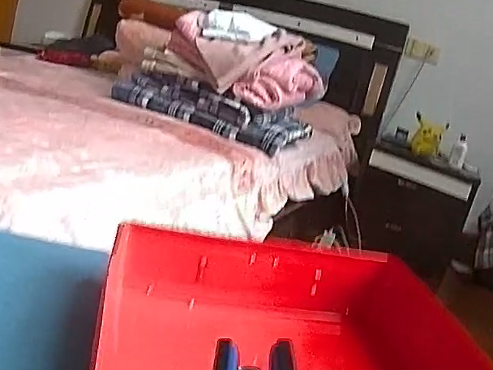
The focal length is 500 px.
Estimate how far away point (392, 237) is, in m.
2.081
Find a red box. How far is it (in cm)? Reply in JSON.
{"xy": [378, 343], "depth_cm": 42.0}
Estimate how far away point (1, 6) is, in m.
3.040
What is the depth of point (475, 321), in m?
1.753
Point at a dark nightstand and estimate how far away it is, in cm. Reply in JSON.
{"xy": [413, 204], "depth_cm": 201.7}
